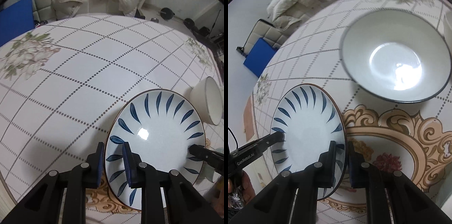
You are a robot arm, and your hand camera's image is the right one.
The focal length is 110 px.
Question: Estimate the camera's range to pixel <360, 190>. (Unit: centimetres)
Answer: 14.6

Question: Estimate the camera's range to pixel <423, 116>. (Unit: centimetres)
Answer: 10.6

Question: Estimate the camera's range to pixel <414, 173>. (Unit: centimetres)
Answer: 10.7

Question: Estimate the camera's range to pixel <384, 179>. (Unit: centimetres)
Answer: 6.5

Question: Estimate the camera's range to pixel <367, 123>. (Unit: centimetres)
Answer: 14.3

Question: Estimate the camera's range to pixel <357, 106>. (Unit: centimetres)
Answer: 15.0

